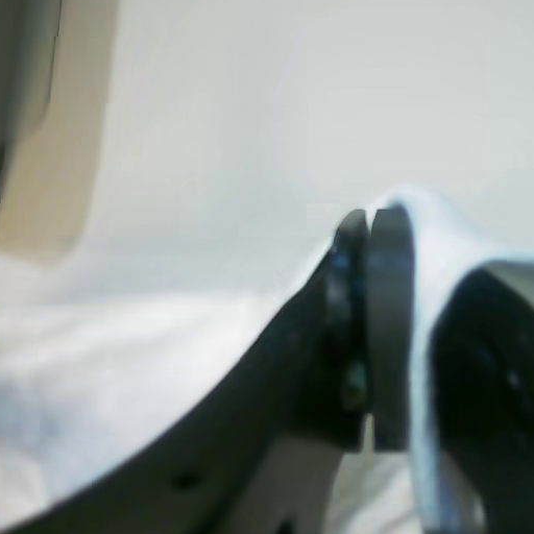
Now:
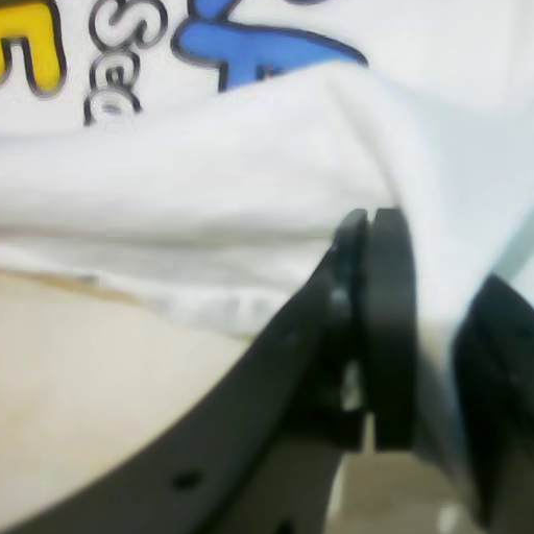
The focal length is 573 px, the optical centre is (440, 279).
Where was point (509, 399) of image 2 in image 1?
on the gripper
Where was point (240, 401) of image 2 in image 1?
on the gripper
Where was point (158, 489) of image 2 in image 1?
on the gripper
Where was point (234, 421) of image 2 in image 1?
on the gripper
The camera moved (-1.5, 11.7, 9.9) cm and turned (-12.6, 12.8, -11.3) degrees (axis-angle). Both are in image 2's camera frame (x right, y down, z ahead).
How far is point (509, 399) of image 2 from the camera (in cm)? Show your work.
Same point in image 1: it moves with the camera, so can't triangulate
Depth: about 7.7 cm
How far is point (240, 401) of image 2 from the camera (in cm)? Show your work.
Same point in image 1: it moves with the camera, so can't triangulate
Depth: about 7.3 cm
